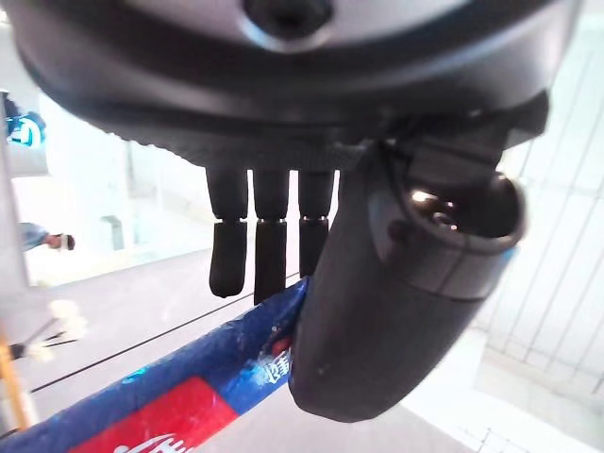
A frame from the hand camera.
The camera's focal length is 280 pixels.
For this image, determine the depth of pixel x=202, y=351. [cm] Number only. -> 9
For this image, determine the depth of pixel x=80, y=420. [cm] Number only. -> 7
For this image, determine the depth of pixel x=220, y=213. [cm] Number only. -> 14
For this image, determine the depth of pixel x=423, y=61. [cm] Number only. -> 4
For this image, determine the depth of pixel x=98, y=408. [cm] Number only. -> 7
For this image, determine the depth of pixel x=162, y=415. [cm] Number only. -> 8
